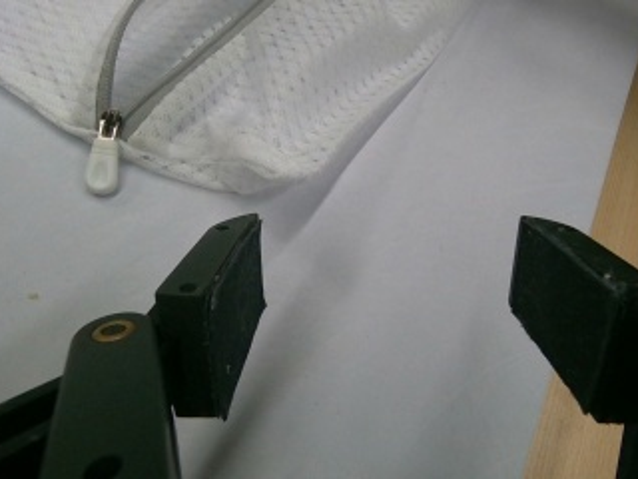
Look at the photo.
Input: please estimate depth for the spot at pixel (210, 350)
Reply in plain English.
Output: Judging by eye, the spot at pixel (210, 350) is 7.4 cm from the camera.
Input: Give me the depth of the spot at pixel (132, 298). Reply in plain English.
Output: From the lens, the spot at pixel (132, 298) is about 14.3 cm away.
Input: For this image, determine the depth of the spot at pixel (294, 420). Reply in plain English.
Output: From the lens, the spot at pixel (294, 420) is about 13.8 cm away.
Input: Distance of the spot at pixel (52, 256) from the lens? Reply in plain English.
Output: Along the camera's viewing axis, the spot at pixel (52, 256) is 14.4 cm out.
Input: Checking: how far is the spot at pixel (174, 314) from my camera right now? Reply in plain English.
Output: The range from the camera to the spot at pixel (174, 314) is 7.3 cm.
Input: I need to know: is the spot at pixel (451, 220) nearer the camera than the spot at pixel (433, 412) is?
Output: No
